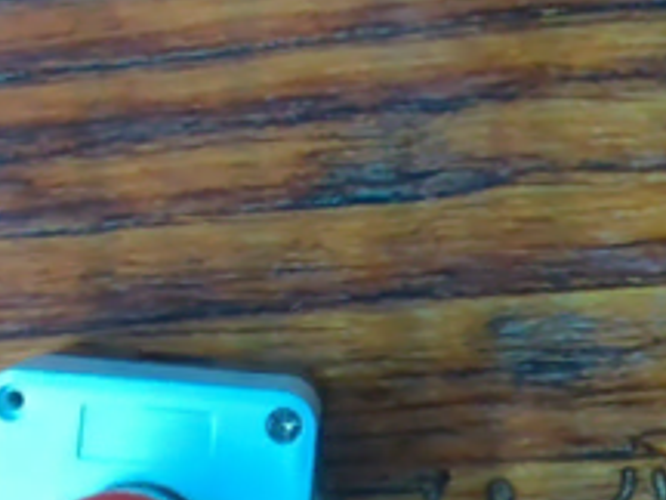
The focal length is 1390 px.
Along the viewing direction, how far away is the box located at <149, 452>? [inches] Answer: 11.5 in
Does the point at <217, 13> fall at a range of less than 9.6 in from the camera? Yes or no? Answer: No
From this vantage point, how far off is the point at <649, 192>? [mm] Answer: 358 mm
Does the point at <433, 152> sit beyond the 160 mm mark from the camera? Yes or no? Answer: Yes
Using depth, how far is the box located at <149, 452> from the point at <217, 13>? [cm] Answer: 12.4 cm
